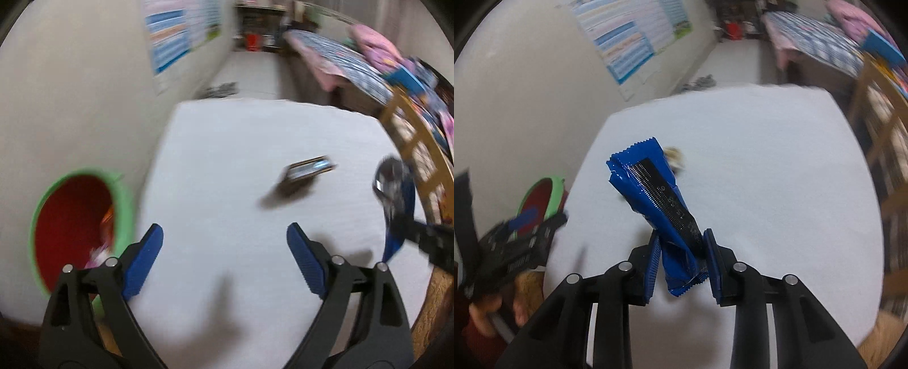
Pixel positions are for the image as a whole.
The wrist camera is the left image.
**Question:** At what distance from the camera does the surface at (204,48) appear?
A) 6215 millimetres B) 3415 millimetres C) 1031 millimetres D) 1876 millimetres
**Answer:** C) 1031 millimetres

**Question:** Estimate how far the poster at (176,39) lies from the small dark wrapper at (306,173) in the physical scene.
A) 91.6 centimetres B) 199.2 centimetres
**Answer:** A) 91.6 centimetres

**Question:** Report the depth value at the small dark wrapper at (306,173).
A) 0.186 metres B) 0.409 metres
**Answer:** A) 0.186 metres

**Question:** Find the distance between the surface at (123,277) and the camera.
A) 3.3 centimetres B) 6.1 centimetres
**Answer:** B) 6.1 centimetres

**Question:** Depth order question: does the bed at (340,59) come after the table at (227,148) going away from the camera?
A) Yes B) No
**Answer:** A) Yes

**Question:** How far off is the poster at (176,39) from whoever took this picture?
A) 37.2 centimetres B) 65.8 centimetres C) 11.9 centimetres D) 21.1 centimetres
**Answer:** B) 65.8 centimetres

